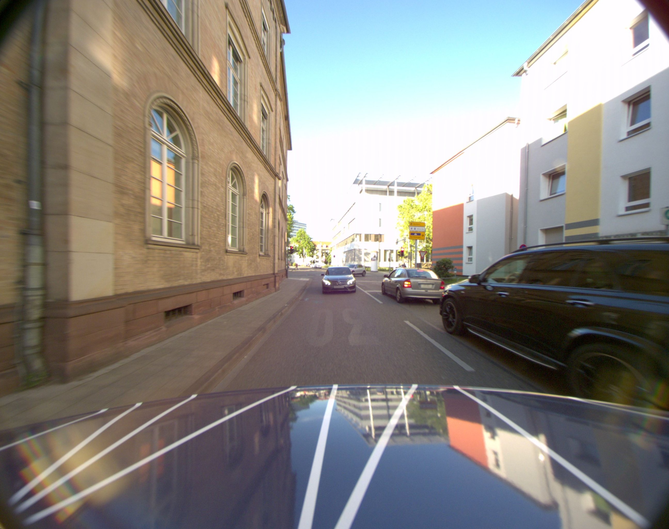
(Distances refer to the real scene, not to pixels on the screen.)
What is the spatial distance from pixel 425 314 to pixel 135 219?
773 cm

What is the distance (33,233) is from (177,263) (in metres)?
2.17

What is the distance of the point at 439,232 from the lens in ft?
85.2

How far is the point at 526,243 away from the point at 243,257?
46.1 ft

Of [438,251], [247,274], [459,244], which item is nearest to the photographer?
[247,274]

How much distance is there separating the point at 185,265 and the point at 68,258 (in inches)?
88.5

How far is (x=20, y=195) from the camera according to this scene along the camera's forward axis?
2596 mm

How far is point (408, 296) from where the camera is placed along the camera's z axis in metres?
8.49

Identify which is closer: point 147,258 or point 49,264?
point 49,264

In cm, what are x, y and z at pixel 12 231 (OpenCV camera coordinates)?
(-360, -39, 261)

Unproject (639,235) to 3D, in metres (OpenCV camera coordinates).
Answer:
(10.47, -1.10, 8.11)

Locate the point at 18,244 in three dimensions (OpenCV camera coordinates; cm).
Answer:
(-352, -25, 261)

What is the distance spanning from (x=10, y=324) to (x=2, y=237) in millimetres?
952

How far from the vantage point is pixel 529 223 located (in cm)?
1245

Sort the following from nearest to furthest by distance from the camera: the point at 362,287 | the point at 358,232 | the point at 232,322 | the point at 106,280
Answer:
the point at 106,280 < the point at 232,322 < the point at 362,287 < the point at 358,232

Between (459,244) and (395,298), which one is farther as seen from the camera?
(459,244)

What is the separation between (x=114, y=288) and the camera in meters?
3.50

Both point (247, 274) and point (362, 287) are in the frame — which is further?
point (362, 287)

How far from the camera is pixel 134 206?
383 cm

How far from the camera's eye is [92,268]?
310 centimetres

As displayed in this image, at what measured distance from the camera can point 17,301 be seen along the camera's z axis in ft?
8.54

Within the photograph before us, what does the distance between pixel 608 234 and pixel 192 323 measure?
14369 mm

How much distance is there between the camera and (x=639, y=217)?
8100 millimetres
